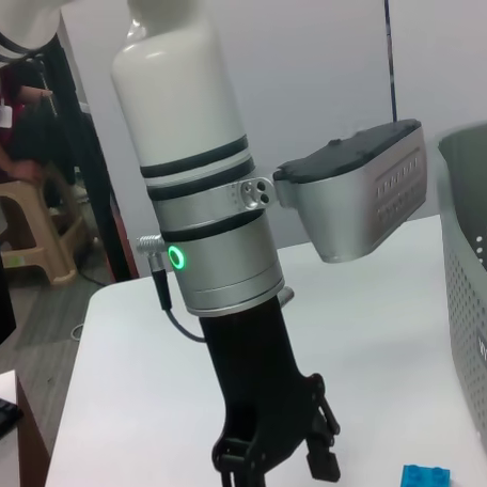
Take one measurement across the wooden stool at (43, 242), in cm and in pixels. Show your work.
True size ≈ 43.5 cm
Endpoints: (31, 184), (53, 284)
Size in pixels = √((53 − 31)² + (284 − 184)²) = 102 px
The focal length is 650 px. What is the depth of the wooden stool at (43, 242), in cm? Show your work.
Depth = focal length × true size / size in pixels = 650 × 43.5 / 102 = 277.2 cm
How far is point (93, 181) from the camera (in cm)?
130.1
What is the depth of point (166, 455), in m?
0.53
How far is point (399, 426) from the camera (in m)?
0.50
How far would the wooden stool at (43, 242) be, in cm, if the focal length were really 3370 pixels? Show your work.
Depth = focal length × true size / size in pixels = 3370 × 43.5 / 102 = 1437.2 cm
